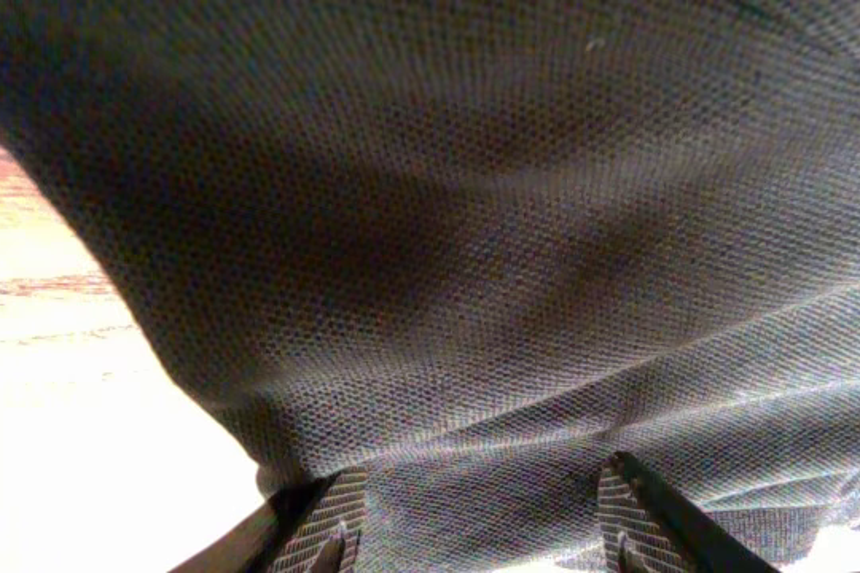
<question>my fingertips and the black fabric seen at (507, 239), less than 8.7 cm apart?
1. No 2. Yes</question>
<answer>2</answer>
